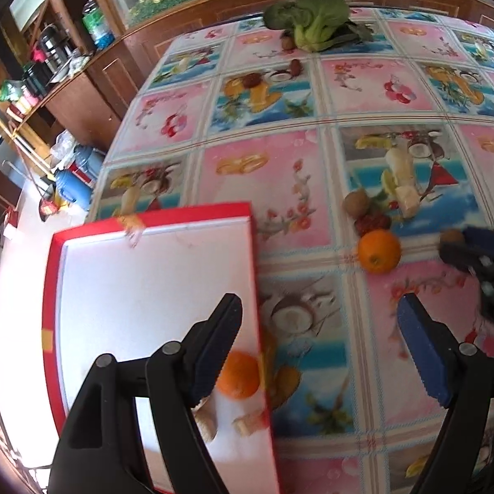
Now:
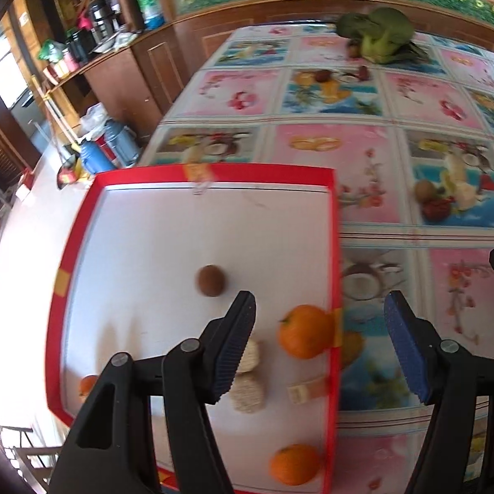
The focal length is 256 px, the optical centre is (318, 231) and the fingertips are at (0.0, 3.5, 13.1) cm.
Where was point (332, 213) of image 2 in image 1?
[252, 248]
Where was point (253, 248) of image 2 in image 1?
[187, 293]
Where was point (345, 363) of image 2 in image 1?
[284, 396]
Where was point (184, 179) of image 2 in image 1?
[122, 229]
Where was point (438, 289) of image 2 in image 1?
[377, 315]
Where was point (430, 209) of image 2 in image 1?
[363, 224]
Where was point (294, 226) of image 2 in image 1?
[221, 266]
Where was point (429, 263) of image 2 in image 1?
[365, 287]
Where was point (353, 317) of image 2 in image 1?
[289, 352]
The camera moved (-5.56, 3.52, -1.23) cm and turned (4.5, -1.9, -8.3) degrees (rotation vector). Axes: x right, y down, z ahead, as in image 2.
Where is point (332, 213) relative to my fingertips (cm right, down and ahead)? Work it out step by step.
In image 1: (252, 248)
Lens distortion: small
With the camera's turn undone = (252, 248) rotated by (-4.5, 1.9, 8.3) degrees = (257, 259)
Disparity in x = 257 − 332 = -75 px
Pixels from centre = 257 − 318 = -61 px
Depth = (focal length × move right − pixels from centre × move ahead) ÷ disparity = (256 × (-5.56) − (-61) × (-1.23)) ÷ (-75) = (-1423.36 − 75.03) ÷ (-75) = -1498.39 ÷ (-75) = 20.0 cm
Right of the camera = (x − centre x) × depth ÷ focal length = (332 − 318) × 20.0 ÷ 256 = 1.1 cm
Down from the camera = (y − centre y) × depth ÷ focal length = (213 − 231) × 20.0 ÷ 256 = -1.4 cm
From the fingertips = (right, down, depth) − fingertips = (1.1, -1.4, 20.0) − (0.0, 3.5, 13.1) = (1.1, -4.9, 6.9) cm
Between the fingers? no
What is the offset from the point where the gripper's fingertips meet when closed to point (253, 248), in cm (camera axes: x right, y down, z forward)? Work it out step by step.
In image 1: (187, 293)
Lens distortion: too large to triangulate
Estimated depth ≈ 19.5 cm
Right of the camera = (x − centre x) × depth ÷ focal length = (253 − 318) × 19.5 ÷ 256 = -5.0 cm
Down from the camera = (y − centre y) × depth ÷ focal length = (248 − 231) × 19.5 ÷ 256 = 1.3 cm
From the fingertips = (right, down, depth) − fingertips = (-5.0, 1.3, 19.5) − (0.0, 3.5, 13.1) = (-5.0, -2.2, 6.4) cm
Between the fingers? no
